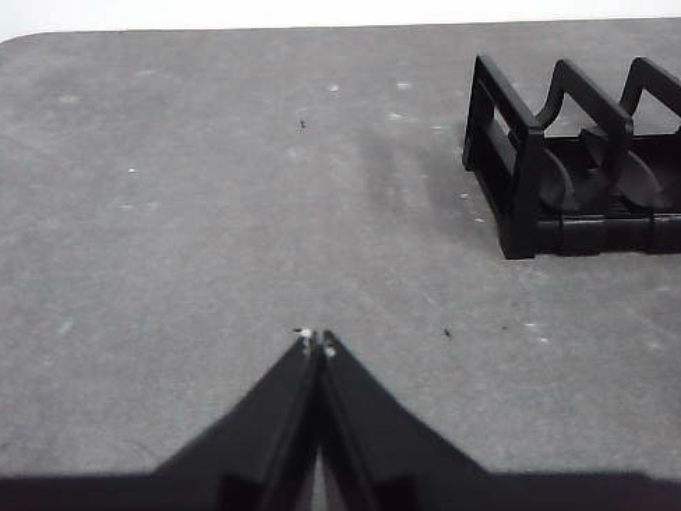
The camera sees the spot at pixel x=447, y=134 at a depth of 19.4 in.
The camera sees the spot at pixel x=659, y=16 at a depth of 30.0 in.
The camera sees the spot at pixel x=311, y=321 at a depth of 12.4 in.
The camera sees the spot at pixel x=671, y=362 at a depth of 11.6 in.
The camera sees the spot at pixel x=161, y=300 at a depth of 12.8 in.
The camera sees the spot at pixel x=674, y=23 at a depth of 28.9 in.
